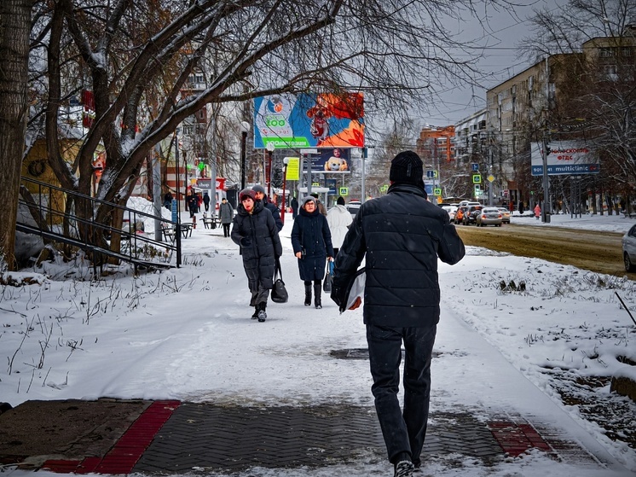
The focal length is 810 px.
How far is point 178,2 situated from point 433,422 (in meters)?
13.5

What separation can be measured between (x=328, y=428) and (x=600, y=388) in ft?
9.67

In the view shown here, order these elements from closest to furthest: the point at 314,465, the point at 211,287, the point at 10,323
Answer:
the point at 314,465 → the point at 10,323 → the point at 211,287

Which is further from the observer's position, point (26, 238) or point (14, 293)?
point (26, 238)

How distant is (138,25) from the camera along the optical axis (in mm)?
17781

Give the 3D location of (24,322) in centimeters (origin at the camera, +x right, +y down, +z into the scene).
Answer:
(-392, 113, 1082)

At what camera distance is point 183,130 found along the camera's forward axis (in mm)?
33219

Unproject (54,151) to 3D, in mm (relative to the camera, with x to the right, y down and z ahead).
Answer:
(-5890, -1947, 18172)

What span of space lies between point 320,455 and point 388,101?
1117cm

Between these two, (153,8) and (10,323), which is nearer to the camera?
(10,323)

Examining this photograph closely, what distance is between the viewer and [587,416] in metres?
6.41

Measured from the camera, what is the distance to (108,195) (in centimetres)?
1880

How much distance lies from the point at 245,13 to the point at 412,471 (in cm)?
1122

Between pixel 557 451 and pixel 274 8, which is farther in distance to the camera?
pixel 274 8

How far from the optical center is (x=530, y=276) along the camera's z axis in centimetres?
1794

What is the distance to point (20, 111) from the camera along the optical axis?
1382cm

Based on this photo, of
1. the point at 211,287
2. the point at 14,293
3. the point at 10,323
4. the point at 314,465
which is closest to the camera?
the point at 314,465

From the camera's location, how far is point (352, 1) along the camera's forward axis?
1309 centimetres

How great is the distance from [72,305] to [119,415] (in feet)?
22.7

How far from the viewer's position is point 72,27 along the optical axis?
17.0 meters

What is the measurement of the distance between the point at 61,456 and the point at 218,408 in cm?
161

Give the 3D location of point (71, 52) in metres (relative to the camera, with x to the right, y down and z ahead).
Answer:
(-5.99, -4.51, 19.69)

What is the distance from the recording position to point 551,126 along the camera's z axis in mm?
61938
